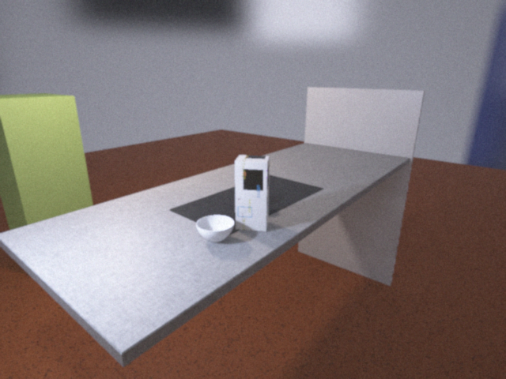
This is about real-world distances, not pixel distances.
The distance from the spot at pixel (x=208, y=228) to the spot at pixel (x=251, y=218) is 11.5cm.
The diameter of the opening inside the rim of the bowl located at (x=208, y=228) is 9.0cm.
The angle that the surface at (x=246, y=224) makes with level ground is 90°.
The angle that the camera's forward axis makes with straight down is 71°.
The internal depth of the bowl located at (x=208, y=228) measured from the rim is 3.9cm.
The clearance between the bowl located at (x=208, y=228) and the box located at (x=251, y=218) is 2.1cm.
